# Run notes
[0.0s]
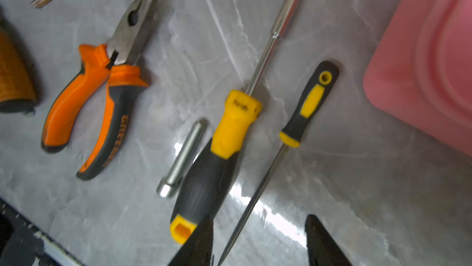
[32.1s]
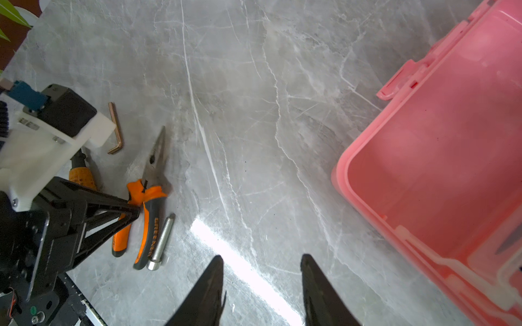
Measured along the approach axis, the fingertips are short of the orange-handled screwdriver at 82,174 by 6.0 inches.
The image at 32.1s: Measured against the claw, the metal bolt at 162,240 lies left.
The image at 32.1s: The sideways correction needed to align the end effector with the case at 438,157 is 7.4 inches to the right.
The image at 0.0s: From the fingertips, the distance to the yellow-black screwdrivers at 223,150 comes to 2.1 inches.
